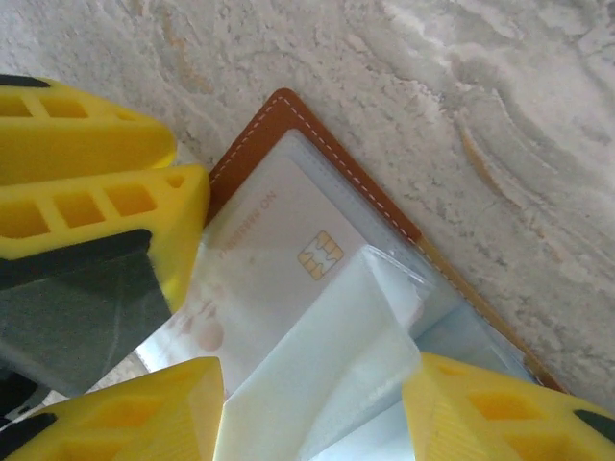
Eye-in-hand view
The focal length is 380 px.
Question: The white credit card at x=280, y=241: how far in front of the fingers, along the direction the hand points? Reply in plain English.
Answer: Along the tool axis, the white credit card at x=280, y=241 sits beyond the tool tip by 23 millimetres.

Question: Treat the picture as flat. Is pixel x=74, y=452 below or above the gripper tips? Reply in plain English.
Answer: Pixel x=74, y=452 appears below the gripper tips in the picture.

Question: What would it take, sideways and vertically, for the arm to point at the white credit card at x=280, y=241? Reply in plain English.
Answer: Along its own axes, the gripper should go toward the white credit card at x=280, y=241 by 9 millimetres to the left and 25 millimetres up.

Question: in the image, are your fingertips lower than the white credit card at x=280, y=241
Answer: Yes.

